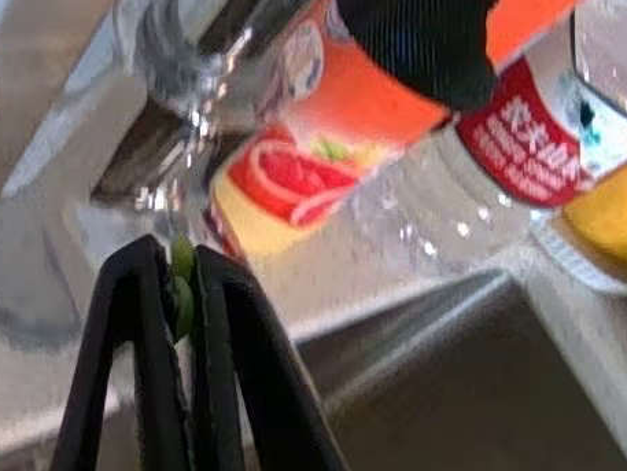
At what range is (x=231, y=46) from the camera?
18.8 centimetres

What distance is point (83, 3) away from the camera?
258 millimetres

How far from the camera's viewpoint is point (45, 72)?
258mm

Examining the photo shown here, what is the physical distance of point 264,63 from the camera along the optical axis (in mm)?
194

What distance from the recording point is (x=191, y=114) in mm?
192

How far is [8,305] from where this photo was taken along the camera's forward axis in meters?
0.244

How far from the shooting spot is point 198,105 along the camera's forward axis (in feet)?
0.630

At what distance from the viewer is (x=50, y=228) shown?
22.8cm

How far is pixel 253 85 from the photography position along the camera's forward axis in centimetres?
19.6
